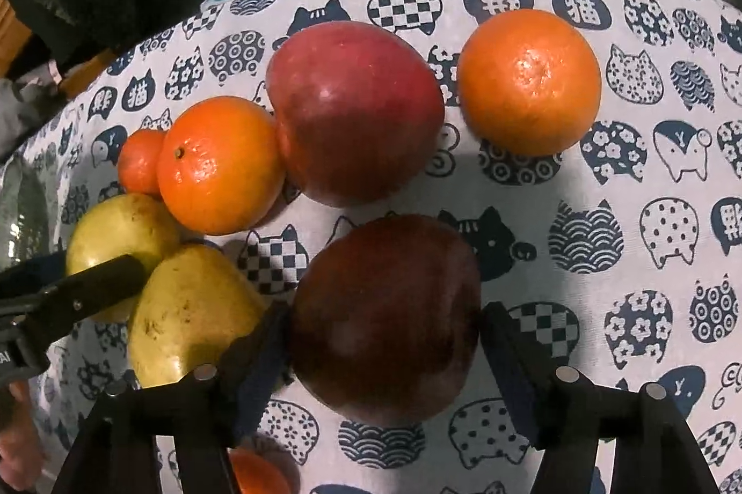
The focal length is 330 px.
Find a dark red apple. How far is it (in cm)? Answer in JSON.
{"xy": [385, 316], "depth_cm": 8.7}
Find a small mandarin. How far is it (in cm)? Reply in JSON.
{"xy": [141, 161], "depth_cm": 13.7}
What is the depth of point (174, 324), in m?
0.095
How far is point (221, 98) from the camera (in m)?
0.127
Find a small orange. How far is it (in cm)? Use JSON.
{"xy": [262, 489], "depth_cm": 10.5}
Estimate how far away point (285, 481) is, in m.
0.118
